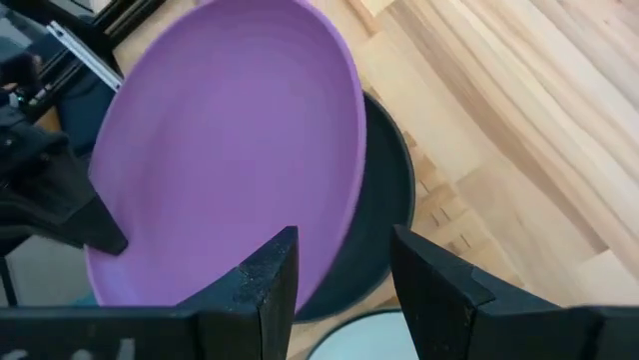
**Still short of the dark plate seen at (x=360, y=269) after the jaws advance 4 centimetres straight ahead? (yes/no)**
Yes.

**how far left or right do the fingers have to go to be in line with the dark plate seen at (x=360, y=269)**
Right by 0.8 inches.

